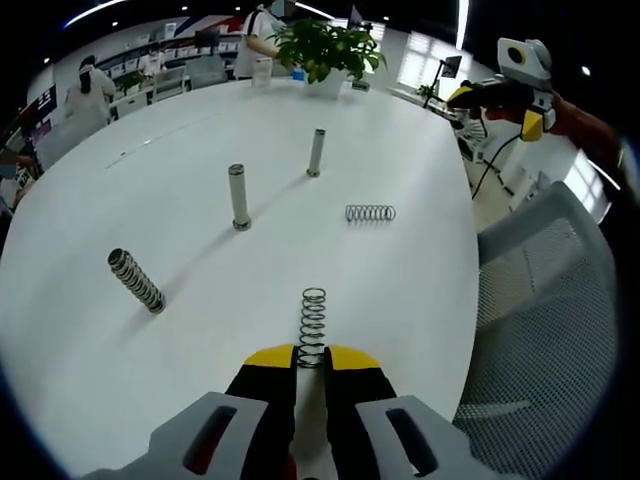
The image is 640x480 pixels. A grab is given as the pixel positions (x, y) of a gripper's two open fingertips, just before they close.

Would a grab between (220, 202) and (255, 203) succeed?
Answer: Yes

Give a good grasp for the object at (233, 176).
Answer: [[230, 218], [246, 185]]

